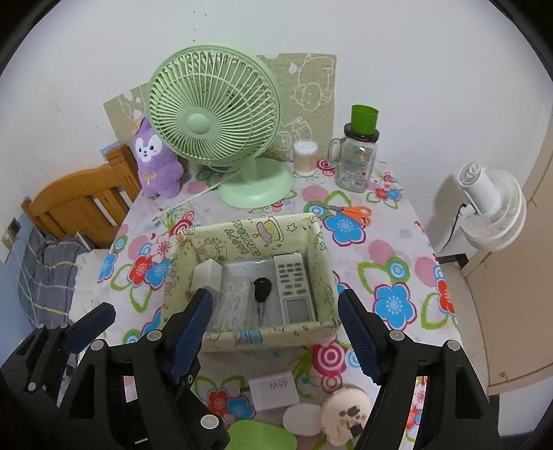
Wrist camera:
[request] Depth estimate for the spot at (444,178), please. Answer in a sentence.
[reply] In camera coordinates, the spot at (444,178) has a depth of 55.2 centimetres.
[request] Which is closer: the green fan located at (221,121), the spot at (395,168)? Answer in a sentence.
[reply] Checking the green fan located at (221,121) against the spot at (395,168), the one with less depth is the green fan located at (221,121).
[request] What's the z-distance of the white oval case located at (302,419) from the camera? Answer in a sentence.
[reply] The distance between the lens and the white oval case located at (302,419) is 19.2 centimetres.
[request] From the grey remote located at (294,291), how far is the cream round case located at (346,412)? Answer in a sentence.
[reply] In the real scene, the grey remote located at (294,291) and the cream round case located at (346,412) are separated by 18.4 centimetres, point to point.
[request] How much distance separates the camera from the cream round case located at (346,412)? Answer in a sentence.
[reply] The cream round case located at (346,412) lies at roughly 18.3 centimetres from the camera.
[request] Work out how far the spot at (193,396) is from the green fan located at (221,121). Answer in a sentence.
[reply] The real-world distance between the spot at (193,396) and the green fan located at (221,121) is approximately 28.8 centimetres.
